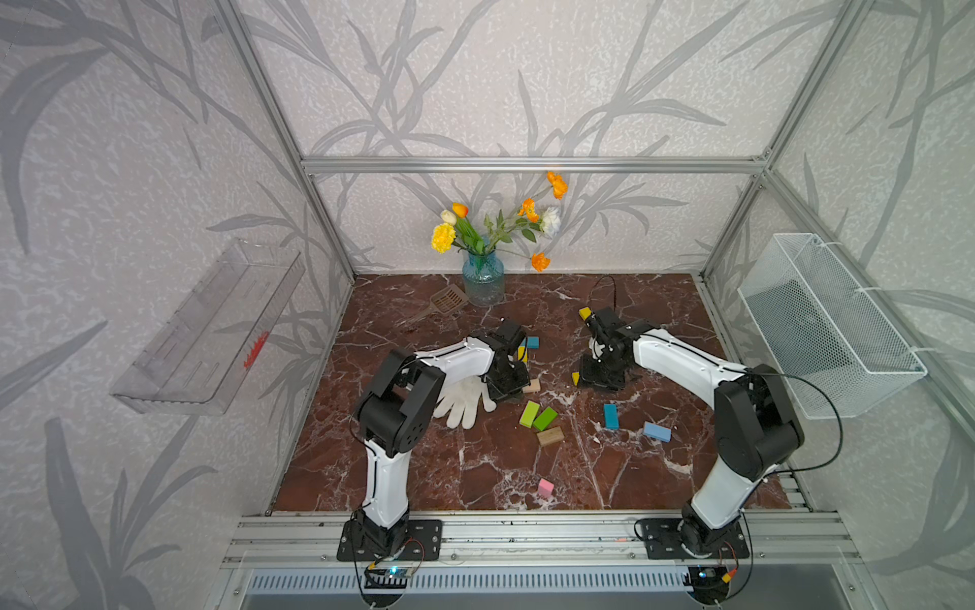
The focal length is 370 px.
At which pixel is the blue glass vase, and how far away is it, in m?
(485, 288), 1.068 m
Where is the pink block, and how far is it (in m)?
(545, 487), 0.768 m
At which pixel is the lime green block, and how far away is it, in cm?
(531, 409), 92.5 cm
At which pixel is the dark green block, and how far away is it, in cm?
(544, 420), 90.7 cm
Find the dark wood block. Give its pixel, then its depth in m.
(553, 435), 0.882 m
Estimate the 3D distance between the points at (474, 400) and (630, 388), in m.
0.406
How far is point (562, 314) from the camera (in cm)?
112.9
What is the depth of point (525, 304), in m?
1.155
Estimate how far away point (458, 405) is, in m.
0.937
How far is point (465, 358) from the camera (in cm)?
65.1
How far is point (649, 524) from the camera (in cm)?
76.7
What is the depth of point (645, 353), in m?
0.645
